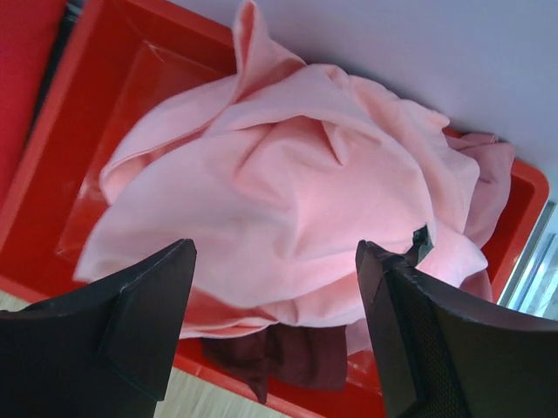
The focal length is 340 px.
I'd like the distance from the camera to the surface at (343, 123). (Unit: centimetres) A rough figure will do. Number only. 17
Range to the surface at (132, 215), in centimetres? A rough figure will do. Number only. 17
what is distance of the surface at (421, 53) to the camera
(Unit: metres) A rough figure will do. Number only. 0.21
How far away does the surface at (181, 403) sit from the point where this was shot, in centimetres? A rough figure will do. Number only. 38
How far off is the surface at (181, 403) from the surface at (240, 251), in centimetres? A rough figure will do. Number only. 28
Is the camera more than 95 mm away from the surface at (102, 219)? Yes
